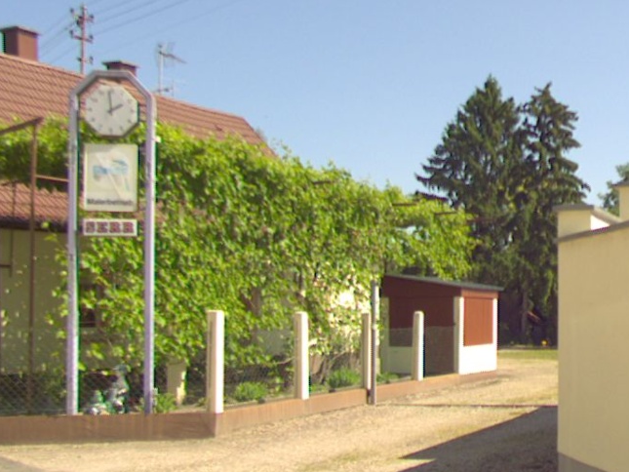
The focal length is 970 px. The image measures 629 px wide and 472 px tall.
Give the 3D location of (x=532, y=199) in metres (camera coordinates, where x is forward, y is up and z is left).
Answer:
(60.10, 2.29, -13.68)

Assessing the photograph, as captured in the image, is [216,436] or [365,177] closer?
[216,436]

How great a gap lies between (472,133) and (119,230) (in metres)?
50.5

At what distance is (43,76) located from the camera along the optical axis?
24.1 m

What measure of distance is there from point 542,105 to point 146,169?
50916mm

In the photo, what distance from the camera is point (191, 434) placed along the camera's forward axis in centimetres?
1209

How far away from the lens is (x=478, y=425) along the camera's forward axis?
1257 centimetres

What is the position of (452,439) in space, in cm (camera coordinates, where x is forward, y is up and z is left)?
(1145, -236, -163)

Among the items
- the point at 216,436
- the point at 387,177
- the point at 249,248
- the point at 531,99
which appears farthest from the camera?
the point at 531,99

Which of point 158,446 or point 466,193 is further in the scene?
point 466,193

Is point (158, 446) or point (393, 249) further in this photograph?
point (393, 249)

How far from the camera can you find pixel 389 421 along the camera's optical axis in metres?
13.4

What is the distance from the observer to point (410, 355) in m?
20.2

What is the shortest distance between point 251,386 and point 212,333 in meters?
0.97

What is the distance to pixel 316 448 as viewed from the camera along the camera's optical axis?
36.4 feet

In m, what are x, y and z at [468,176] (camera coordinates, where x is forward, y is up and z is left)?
(65.84, 4.04, -10.50)

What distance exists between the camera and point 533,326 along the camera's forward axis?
212 feet

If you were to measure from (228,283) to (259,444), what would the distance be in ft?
15.4

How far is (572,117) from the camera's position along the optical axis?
6297 centimetres

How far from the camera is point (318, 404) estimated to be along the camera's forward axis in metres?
14.3

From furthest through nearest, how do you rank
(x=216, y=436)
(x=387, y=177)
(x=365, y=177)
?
(x=387, y=177) → (x=365, y=177) → (x=216, y=436)

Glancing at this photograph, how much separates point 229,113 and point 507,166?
35889 millimetres

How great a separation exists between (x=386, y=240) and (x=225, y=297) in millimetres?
5856
